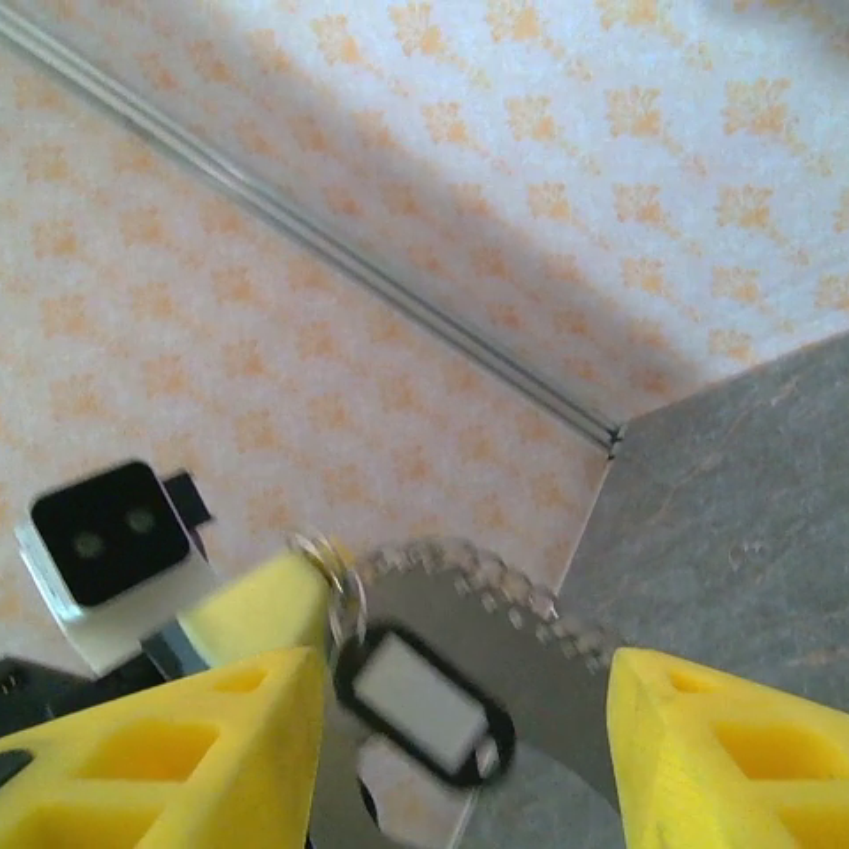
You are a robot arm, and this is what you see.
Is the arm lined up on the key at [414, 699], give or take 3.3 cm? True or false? False
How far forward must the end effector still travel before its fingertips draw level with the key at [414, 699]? 57 mm
